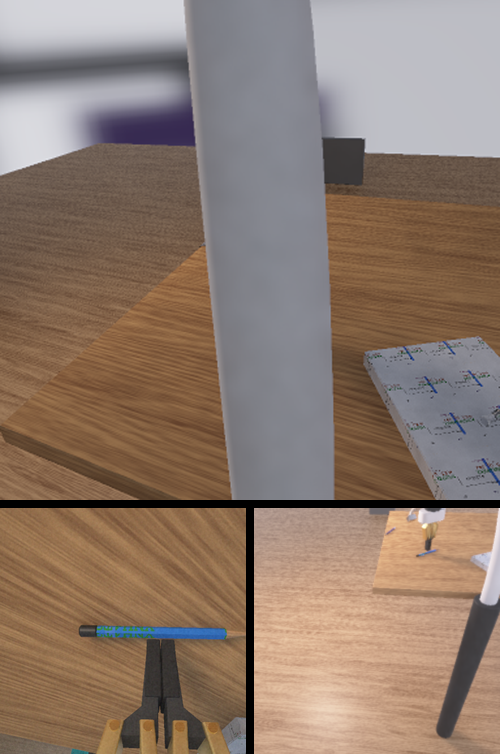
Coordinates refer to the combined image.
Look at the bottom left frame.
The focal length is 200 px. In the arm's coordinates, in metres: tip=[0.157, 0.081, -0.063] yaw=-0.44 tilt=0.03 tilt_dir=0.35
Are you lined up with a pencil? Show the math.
Pencil: pixel (158, 632)
Where the gripper would land: (158, 637)
Gap right in the picture: about 0.000 m
Gap up in the picture: about 0.004 m
Picture right, in the arm's axes = (cos(yaw), sin(yaw)) = (cos(-0.44), sin(-0.44)) = (0.905, -0.426)
Picture up, in the arm's axes = (-sin(yaw), cos(yaw)) = (0.426, 0.905)
Move = gap right * picture right + gap up * picture up = 0.000 * (0.905, -0.426) + 0.004 * (0.426, 0.905) = (0.002, 0.004) m
New position = tip + move = (0.157, 0.081) + (0.002, 0.004) = (0.159, 0.085) m
Length of the move = sqrt(0.002^2 + 0.004^2) = 0.004 m
Lined up (within 0.02 m)? 0.004 < 0.02, so yes
